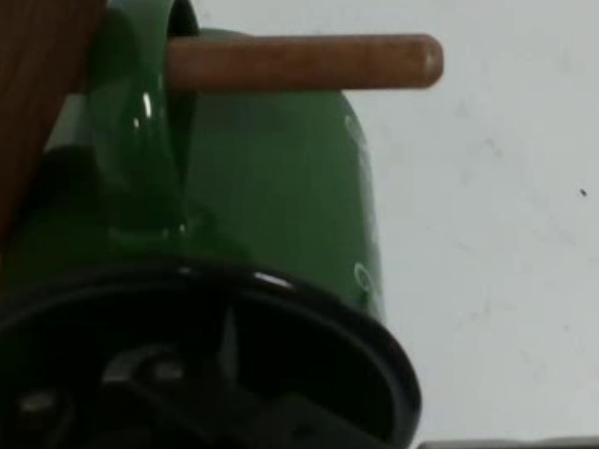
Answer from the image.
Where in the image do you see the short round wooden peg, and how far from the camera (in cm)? (306, 63), 16.0 cm
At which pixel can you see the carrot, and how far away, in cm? I'd need a view that shows the carrot, and this one doesn't.
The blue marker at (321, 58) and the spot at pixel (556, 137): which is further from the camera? I can't answer that: there isn't a blue marker in the photo.
